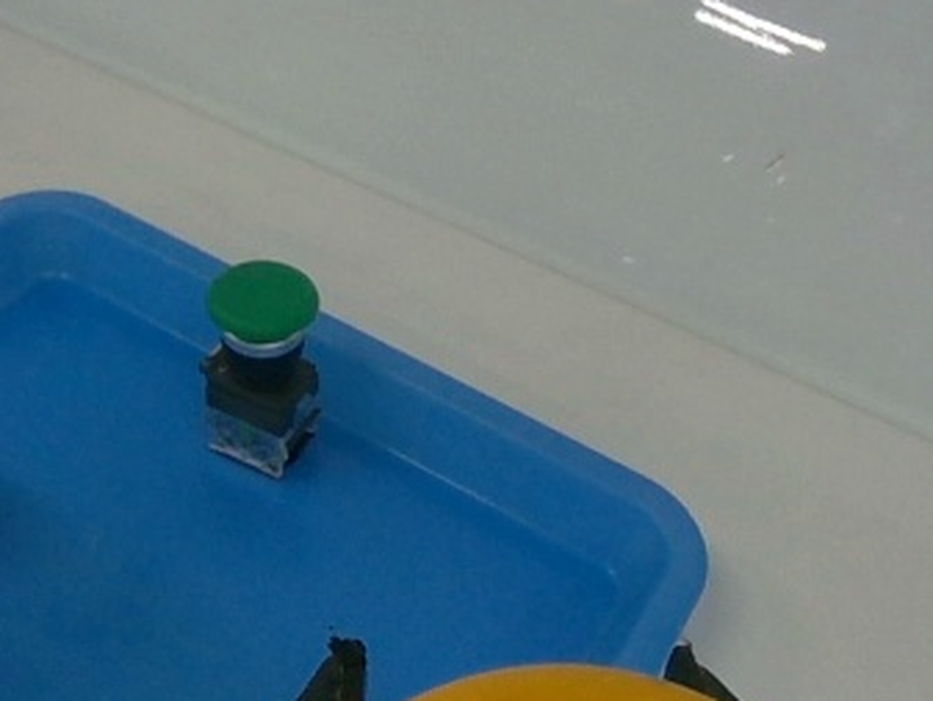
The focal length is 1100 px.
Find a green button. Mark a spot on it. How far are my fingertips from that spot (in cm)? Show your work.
Where the fingertips would meet: at (502, 697), depth: about 10.1 cm
Green button: at (261, 300), depth: about 37.3 cm
Forward = object depth - fingertip depth = 37.3 - 10.1 = 27.2 cm
Right of the fingertips: about -5.8 cm
Down from the fingertips: about -7.3 cm
Straight-line distance = sqrt(forward^2 + right^2 + down^2) = sqrt(27.2^2 + (-5.8)^2 + (-7.3)^2) = 28.8 cm
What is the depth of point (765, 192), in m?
0.489
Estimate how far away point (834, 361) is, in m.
0.498
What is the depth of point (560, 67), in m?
0.512
